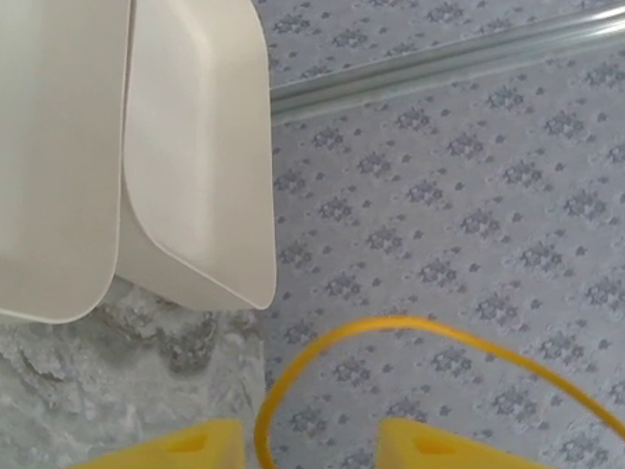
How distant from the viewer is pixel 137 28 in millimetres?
512

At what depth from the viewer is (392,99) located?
32.46 inches

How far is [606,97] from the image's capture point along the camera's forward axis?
0.73 metres

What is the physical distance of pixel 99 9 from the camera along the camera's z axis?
359mm

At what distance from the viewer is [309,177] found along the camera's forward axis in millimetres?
828

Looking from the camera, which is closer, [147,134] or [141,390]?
[141,390]

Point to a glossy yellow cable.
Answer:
(431, 325)

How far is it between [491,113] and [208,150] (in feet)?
1.34

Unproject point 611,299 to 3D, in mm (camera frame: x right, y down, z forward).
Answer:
(359, 78, 658)

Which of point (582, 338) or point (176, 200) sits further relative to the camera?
point (582, 338)

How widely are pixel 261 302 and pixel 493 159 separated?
1.354 feet

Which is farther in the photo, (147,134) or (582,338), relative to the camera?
(582,338)

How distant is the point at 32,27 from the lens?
0.36 m

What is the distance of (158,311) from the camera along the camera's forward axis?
47.2cm

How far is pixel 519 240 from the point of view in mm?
711

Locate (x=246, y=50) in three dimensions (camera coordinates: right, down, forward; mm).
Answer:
(-78, -216, 646)

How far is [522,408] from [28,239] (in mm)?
572

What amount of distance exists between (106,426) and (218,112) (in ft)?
1.23
